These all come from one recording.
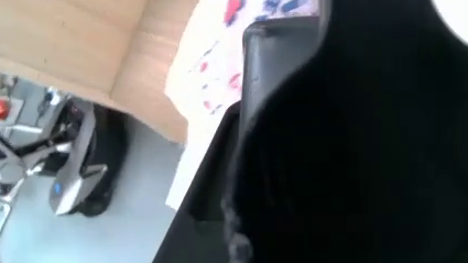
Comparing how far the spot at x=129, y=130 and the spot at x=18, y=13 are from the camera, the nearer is the spot at x=18, y=13.
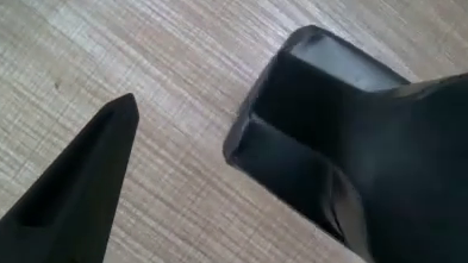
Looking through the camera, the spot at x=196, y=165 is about 192 mm away.
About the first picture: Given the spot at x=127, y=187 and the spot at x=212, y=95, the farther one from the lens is the spot at x=127, y=187.
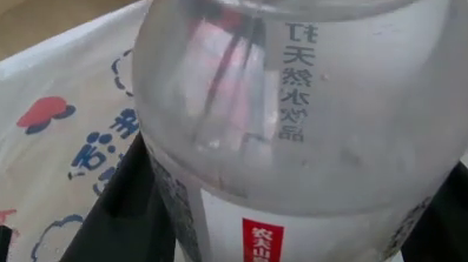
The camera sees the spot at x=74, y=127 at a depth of 224 mm.
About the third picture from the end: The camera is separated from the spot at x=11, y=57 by 581 mm.
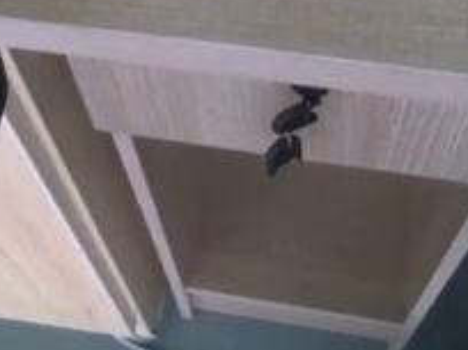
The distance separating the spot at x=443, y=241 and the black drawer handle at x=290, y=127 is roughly 333 mm.
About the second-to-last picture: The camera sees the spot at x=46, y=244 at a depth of 243 mm.
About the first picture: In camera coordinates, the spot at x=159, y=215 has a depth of 1634 mm.
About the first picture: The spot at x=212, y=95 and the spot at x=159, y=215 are 1376 mm apart.
